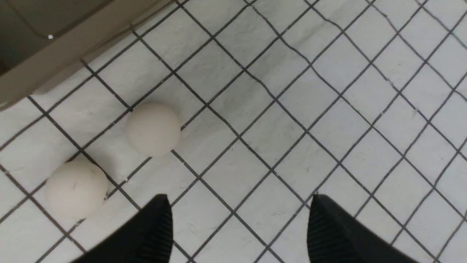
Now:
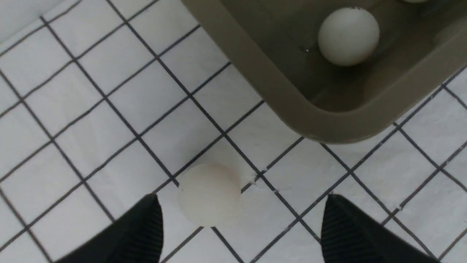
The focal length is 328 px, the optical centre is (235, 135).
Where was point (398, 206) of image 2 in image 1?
[125, 178]
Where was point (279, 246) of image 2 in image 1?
[5, 222]
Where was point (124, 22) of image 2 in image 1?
out of view
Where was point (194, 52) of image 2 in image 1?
out of view
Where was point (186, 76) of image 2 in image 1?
out of view
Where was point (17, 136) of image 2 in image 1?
out of view
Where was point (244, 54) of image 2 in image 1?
out of view
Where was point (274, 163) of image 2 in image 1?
[5, 145]
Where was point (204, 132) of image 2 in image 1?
out of view
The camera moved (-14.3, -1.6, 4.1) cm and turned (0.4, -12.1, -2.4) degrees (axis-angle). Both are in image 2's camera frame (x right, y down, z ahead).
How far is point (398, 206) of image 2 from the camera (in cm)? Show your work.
Same point in image 1: (125, 178)
Lens distortion: small
With the camera's turn undone = (125, 178) rotated by (-0.4, 12.1, 2.4) degrees = (196, 175)
Parallax in x = 196 − 398 = -202 px
Pixels from centre = 196 − 235 = -39 px
Depth = (focal length × move right − pixels from centre × move ahead) / parallax = (328 × (-14.3) − (-39) × 4.1) / (-202) = (-4690.4 − (-159.9)) / (-202) = -4530.5 / (-202) = 22.4 cm
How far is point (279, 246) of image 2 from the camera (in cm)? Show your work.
Same point in image 1: (5, 222)
Lens distortion: small
With the camera's turn undone = (5, 222) rotated by (-0.4, 12.1, 2.4) degrees = (93, 207)
Parallax in x = 93 − 279 = -186 px
Pixels from centre = 93 − 235 = -142 px
Depth = (focal length × move right − pixels from centre × move ahead) / parallax = (328 × (-14.3) − (-142) × 4.1) / (-186) = (-4690.4 − (-582.2)) / (-186) = -4108.2 / (-186) = 22.1 cm
